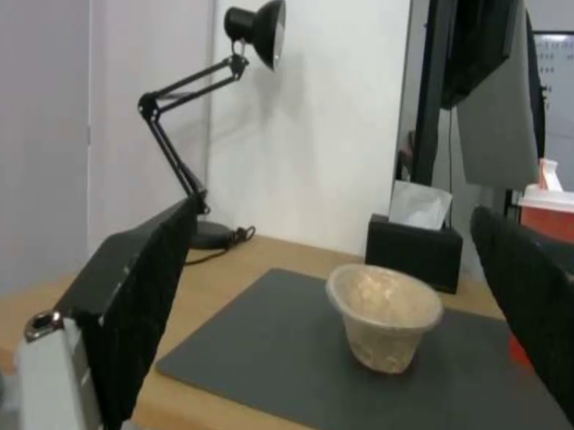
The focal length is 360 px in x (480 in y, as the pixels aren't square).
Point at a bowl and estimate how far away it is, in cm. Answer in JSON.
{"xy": [387, 307], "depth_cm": 53.9}
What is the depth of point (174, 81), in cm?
106.4
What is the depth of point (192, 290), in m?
0.622
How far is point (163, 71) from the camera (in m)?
1.069
